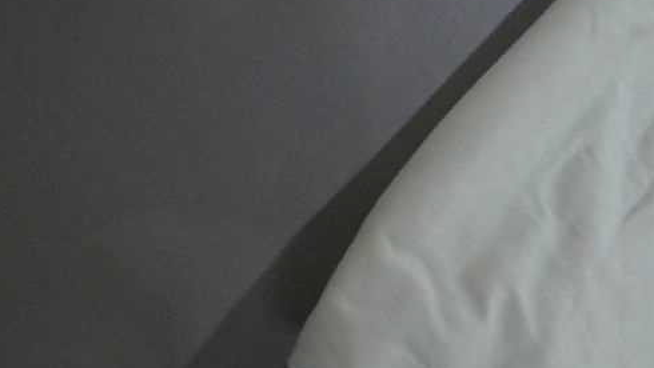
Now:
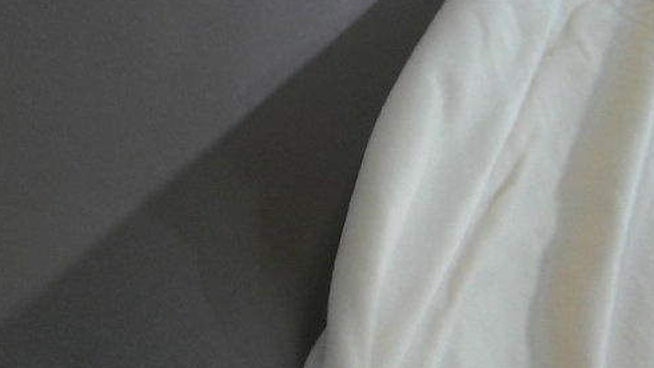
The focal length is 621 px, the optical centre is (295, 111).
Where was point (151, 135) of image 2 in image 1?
[238, 242]
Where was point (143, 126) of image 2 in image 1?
[229, 231]
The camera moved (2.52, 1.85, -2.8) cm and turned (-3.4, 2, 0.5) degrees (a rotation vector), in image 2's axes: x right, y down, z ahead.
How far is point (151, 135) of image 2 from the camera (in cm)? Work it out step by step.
Match in image 1: (238, 242)
Lens distortion: small
With the camera's turn undone = (238, 242) rotated by (3.4, -2, -0.5) degrees = (218, 205)
Shift in y = 205 − 135 = 70 px
Pixels from centre = 205 − 111 = 94 px
Depth = (focal length × move down − pixels from centre × move ahead) ÷ shift = (621 × 1.85 − 94 × (-2.8)) ÷ 70 = (1148.85 − (-263.2)) ÷ 70 = 1412.05 ÷ 70 = 20.2 cm
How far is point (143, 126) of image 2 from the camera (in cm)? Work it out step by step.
Match in image 1: (229, 231)
Lens distortion: small
With the camera's turn undone = (229, 231) rotated by (3.4, -2, -0.5) degrees = (209, 194)
Shift in y = 194 − 126 = 68 px
Pixels from centre = 194 − 111 = 83 px
Depth = (focal length × move down − pixels from centre × move ahead) ÷ shift = (621 × 1.85 − 83 × (-2.8)) ÷ 68 = (1148.85 − (-232.4)) ÷ 68 = 1381.25 ÷ 68 = 20.3 cm
